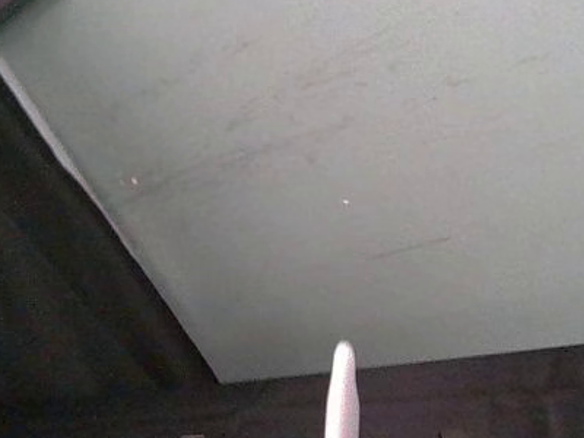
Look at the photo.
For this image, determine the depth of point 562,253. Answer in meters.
0.704
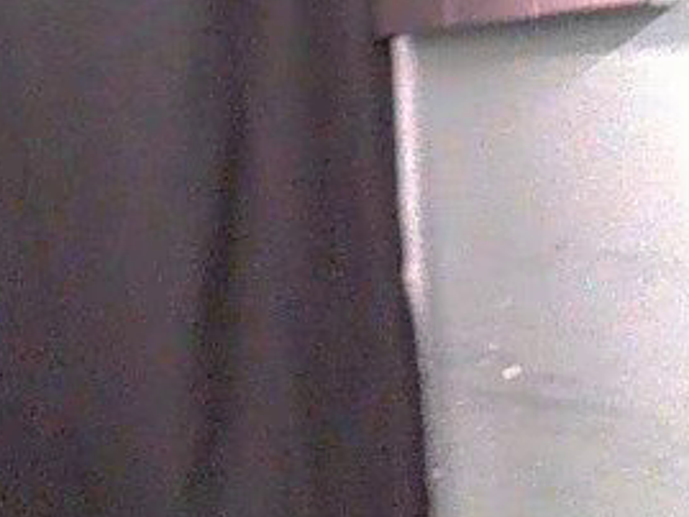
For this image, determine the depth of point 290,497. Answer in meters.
0.939
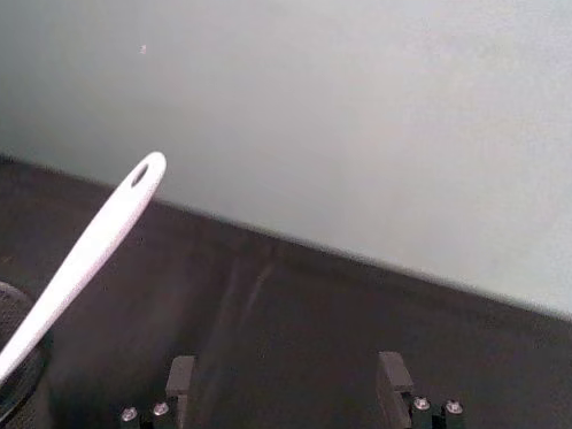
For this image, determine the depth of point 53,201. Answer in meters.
0.401
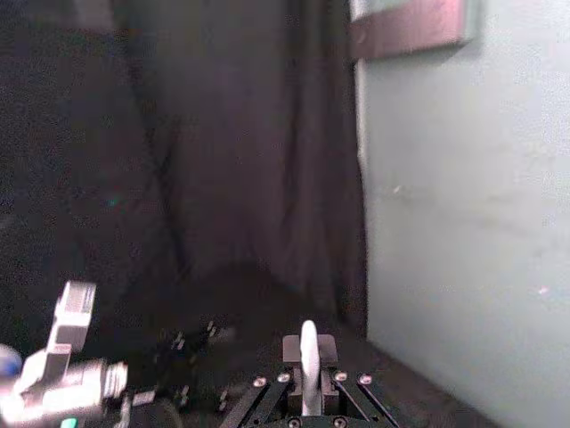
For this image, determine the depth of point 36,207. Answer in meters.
0.664
